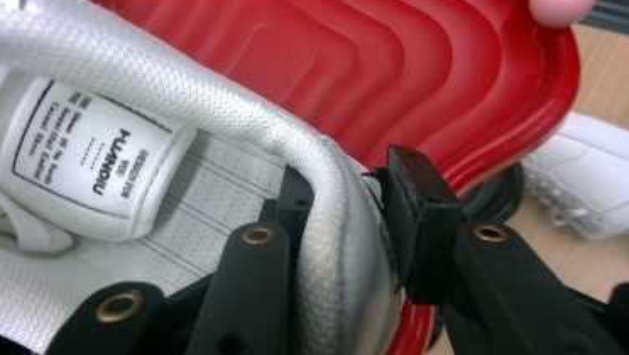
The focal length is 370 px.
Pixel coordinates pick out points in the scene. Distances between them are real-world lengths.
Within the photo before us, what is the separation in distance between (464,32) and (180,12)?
166 millimetres

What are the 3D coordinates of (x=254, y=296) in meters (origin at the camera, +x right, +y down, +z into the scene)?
(-0.010, 0.020, 0.060)

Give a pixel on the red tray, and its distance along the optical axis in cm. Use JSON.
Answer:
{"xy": [410, 73], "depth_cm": 20.9}

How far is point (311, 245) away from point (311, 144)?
0.097ft

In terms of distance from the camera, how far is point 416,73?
20.9 cm

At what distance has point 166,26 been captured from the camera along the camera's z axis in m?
0.216

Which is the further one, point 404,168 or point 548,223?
point 548,223

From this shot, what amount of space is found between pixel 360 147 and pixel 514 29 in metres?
0.114

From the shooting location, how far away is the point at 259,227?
0.080 meters

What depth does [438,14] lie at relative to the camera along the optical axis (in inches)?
8.40

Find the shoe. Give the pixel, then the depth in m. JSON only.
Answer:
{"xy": [97, 149], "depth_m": 0.132}

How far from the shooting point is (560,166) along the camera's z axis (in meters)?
0.386

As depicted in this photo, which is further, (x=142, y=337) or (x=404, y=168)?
(x=404, y=168)

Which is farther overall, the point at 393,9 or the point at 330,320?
the point at 393,9

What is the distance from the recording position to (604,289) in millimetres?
407

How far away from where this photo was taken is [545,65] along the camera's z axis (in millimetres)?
203

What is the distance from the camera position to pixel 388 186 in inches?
4.14

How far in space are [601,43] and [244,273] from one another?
24.51 inches

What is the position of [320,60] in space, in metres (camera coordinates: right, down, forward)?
(0.003, -0.067, 0.210)
